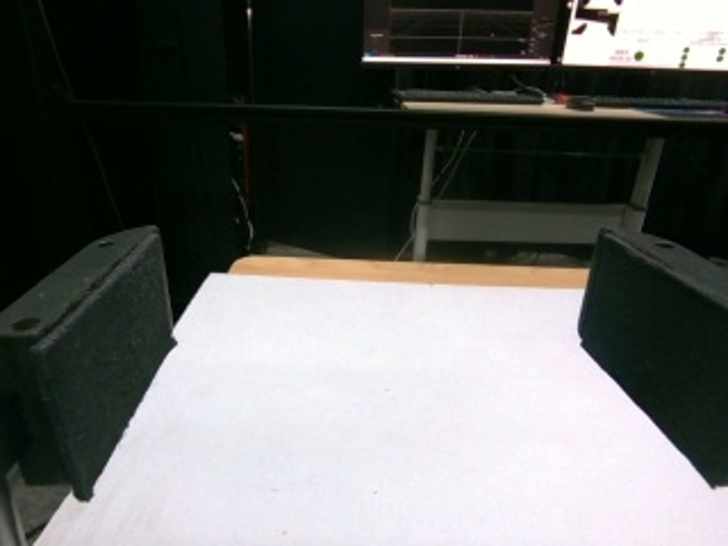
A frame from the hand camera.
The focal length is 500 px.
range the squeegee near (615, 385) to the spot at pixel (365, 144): Not found
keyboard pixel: (465, 96)
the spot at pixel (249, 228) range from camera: 2.03 m
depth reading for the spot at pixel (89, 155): 1.26 m
